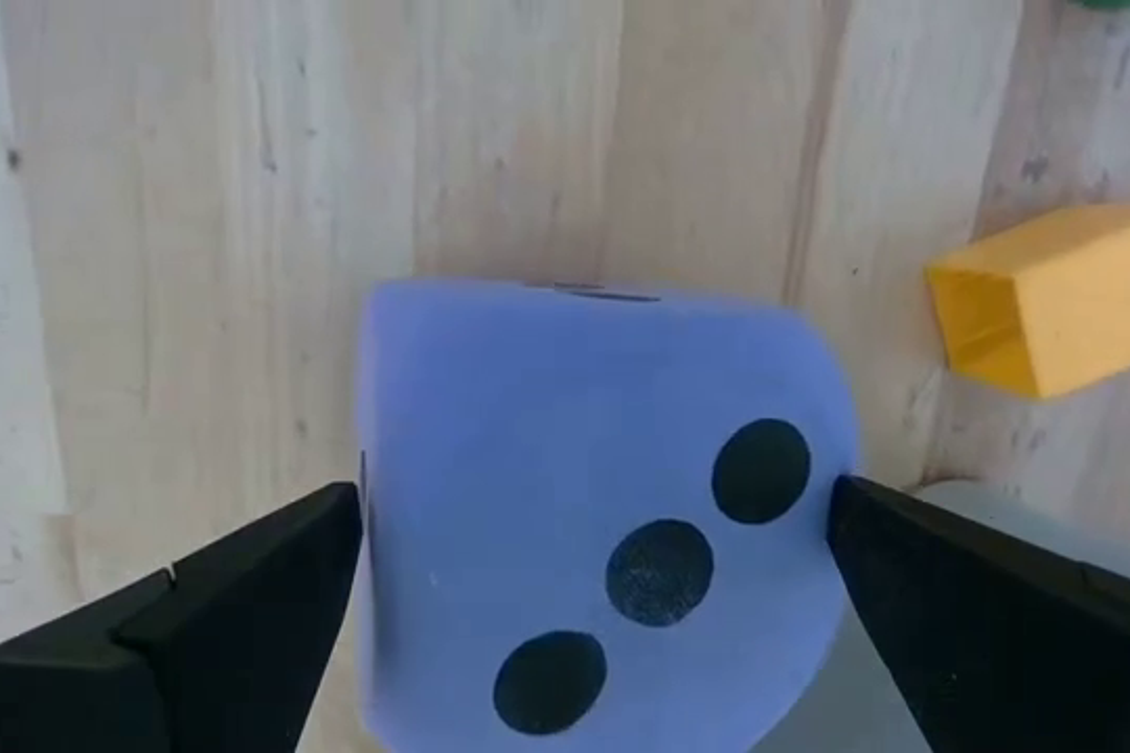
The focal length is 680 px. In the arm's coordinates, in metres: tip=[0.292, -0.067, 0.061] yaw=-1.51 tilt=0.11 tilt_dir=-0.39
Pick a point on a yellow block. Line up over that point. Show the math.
Yellow block: pixel (1061, 293)
Spot straight below the gripper: (589, 501)
Offset right in the image ≈ 0.104 m
Offset up in the image ≈ 0.029 m
Image right, in the arm's axes = (cos(yaw), sin(yaw)) = (cos(-1.51), sin(-1.51)) = (0.061, -0.998)
Image up, in the arm's axes = (-sin(yaw), cos(yaw)) = (0.998, 0.061)
Move = offset right * image right + offset up * image up = 0.104 * (0.061, -0.998) + 0.029 * (0.998, 0.061) = (0.035, -0.102) m
Target = tip + move = (0.292, -0.067) + (0.035, -0.102) = (0.327, -0.169) m
Length of the move = sqrt(0.035^2 + (-0.102)^2) = 0.108 m
Lined up to begin with (within 0.02 m)? 0.108 >= 0.02, so no
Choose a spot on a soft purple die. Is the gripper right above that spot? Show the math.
Soft purple die: pixel (607, 429)
Spot straight below the gripper: (589, 501)
Offset right in the image ≈ 0.002 m
Offset up in the image ≈ 0.015 m
Image right, in the arm's axes = (cos(yaw), sin(yaw)) = (cos(-1.51), sin(-1.51)) = (0.061, -0.998)
Image up, in the arm's axes = (-sin(yaw), cos(yaw)) = (0.998, 0.061)
Move = offset right * image right + offset up * image up = 0.002 * (0.061, -0.998) + 0.015 * (0.998, 0.061) = (0.015, -0.001) m
Target = tip + move = (0.292, -0.067) + (0.015, -0.001) = (0.307, -0.068) m
Length of the move = sqrt(0.015^2 + (-0.001)^2) = 0.015 m
Lined up (within 0.02 m)? 0.015 < 0.02, so yes
